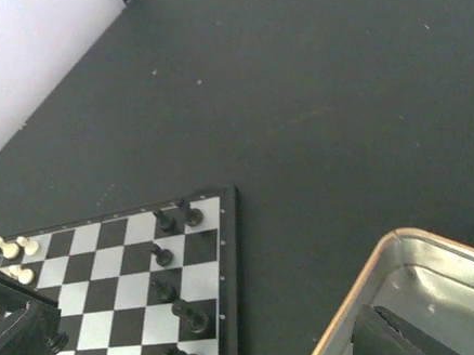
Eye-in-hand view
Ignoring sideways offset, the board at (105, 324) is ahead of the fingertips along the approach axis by 19.7 cm.
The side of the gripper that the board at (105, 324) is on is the left.
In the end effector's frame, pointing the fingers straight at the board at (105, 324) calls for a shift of 7.5 cm left and 19.1 cm down.
